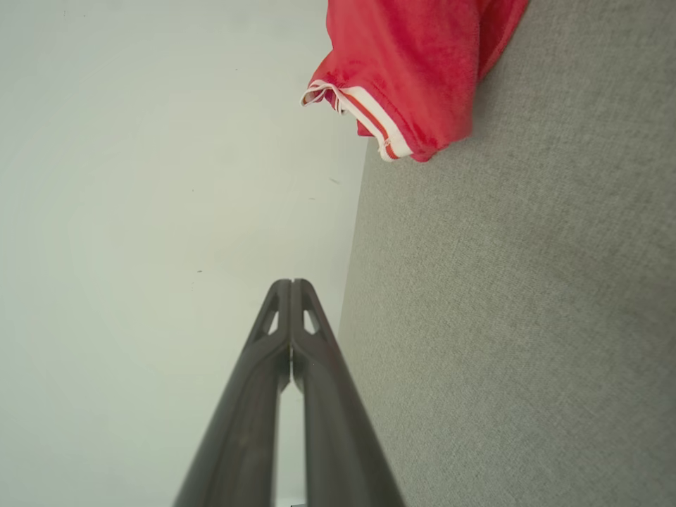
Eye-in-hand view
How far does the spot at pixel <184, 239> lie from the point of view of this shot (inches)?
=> Approximately 22.6 in.
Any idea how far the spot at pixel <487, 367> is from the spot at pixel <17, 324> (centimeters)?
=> Straight line: 79.5 cm.
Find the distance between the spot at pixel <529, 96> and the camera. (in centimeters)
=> The camera is 15.8 cm from the spot at pixel <529, 96>.
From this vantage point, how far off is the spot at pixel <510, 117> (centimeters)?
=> 16.7 cm or so.
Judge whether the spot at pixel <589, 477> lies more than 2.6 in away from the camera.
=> yes
